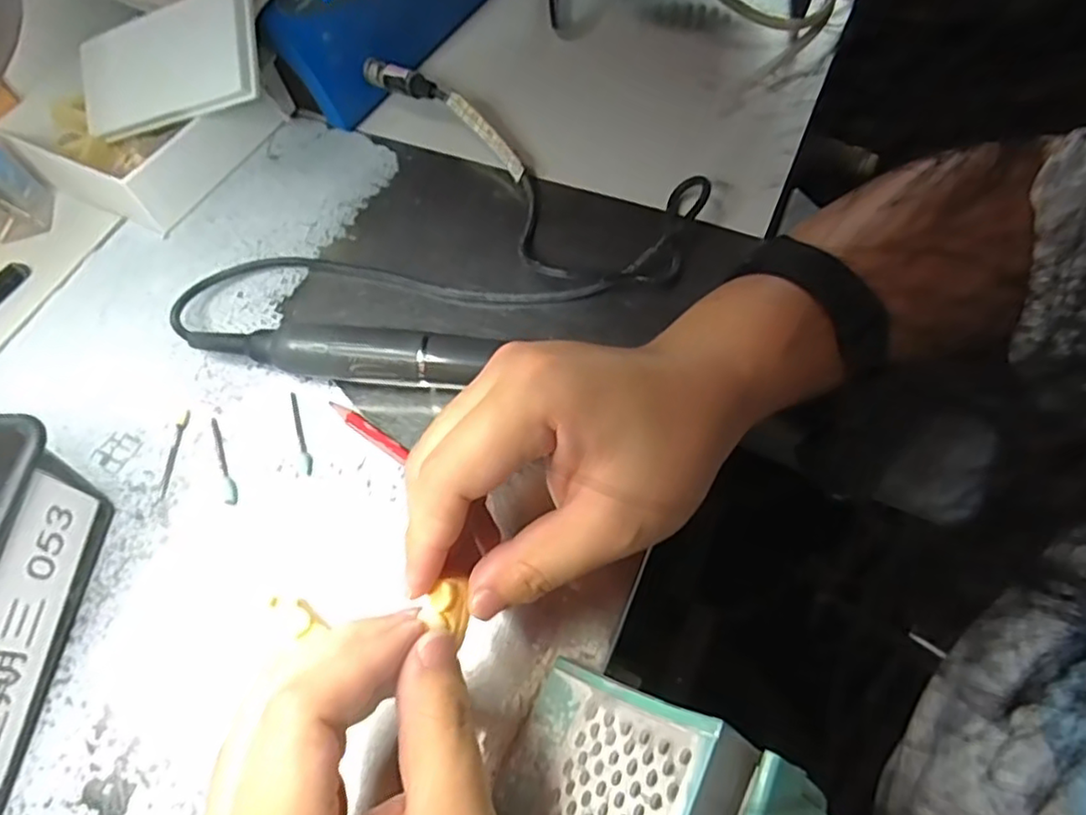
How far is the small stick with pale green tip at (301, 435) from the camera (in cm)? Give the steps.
Endpoints: (294, 393), (310, 477)
Actual size ≈ 4.2 cm
Size in the image = sqrt((310 - 294)^2 + (477 - 393)^2) = 86 px
Focal length ≈ 660 px
Depth = focal length * actual size / size in the image = 660 * 4.2 / 86 = 32.2 cm
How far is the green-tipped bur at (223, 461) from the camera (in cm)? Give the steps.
Endpoints: (214, 416), (234, 505)
Actual size ≈ 4.5 cm
Size in the image = sqrt((234 - 214)^2 + (505 - 416)^2) = 91 px
Depth = focal length * actual size / size in the image = 660 * 4.5 / 91 = 32.6 cm
